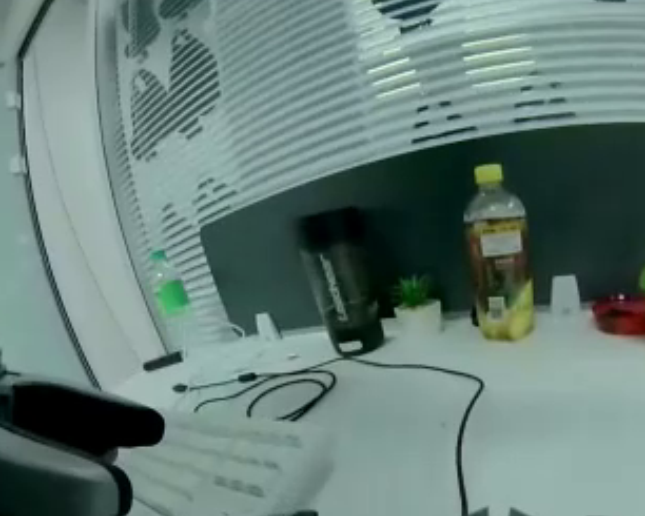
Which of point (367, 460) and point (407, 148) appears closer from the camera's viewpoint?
point (367, 460)

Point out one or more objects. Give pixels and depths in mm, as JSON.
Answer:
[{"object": "yellow-capped bottle", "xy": [498, 253], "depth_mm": 306}]

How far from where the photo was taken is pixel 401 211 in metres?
0.45

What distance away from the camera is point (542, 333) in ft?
1.00

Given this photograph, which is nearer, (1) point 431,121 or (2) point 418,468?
(2) point 418,468

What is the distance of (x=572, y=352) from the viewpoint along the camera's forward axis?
0.24m

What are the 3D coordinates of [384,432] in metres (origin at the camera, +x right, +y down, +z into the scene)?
(0.043, 0.139, 0.230)

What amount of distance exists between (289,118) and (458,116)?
0.990 ft

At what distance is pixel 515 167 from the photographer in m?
0.36

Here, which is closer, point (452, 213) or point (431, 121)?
point (452, 213)

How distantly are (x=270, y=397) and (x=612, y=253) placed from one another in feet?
1.55

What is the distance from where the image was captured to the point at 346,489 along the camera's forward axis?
182 mm

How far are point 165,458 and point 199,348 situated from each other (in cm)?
58.7

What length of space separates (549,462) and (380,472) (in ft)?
0.38

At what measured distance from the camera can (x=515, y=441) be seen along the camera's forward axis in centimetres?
16.2

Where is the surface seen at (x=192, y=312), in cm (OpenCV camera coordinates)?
(-27.5, 10.3, 70.5)

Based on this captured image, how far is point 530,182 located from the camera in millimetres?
350

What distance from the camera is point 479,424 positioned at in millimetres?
195
